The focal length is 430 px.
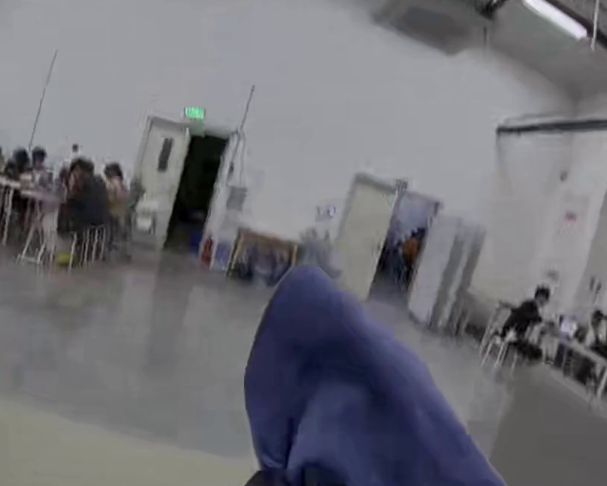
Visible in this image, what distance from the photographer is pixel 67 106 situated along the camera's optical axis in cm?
629.5

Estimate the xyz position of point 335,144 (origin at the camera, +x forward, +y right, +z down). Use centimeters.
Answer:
(719.2, 54.3, -169.0)

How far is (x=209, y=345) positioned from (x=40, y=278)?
191.1 centimetres

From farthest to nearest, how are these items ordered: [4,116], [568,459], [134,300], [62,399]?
[4,116], [134,300], [62,399], [568,459]

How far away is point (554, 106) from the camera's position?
7773mm

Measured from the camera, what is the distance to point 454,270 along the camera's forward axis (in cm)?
666.8

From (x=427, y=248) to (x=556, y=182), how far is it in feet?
11.311

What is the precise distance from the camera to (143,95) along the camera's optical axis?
257.21 inches

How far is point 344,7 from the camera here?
22.603ft

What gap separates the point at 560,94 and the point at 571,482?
9181 mm

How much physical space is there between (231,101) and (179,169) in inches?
55.32

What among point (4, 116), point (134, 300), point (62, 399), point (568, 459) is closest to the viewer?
point (568, 459)

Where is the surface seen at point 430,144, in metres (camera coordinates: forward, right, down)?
(7.476, 2.304, -1.824)

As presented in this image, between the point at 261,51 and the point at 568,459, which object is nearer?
the point at 568,459

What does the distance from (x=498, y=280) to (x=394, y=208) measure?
263.3 cm

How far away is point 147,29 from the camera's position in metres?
6.388

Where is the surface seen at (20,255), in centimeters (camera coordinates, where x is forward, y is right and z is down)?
(422.6, -324.6, 6.0)

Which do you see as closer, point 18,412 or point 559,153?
point 18,412

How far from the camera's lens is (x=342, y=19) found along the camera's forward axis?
272.41 inches

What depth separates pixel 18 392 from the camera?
1.808 meters

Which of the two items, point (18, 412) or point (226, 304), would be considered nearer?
point (18, 412)

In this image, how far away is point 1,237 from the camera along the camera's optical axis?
454.1 centimetres

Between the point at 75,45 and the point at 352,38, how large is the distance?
4756mm
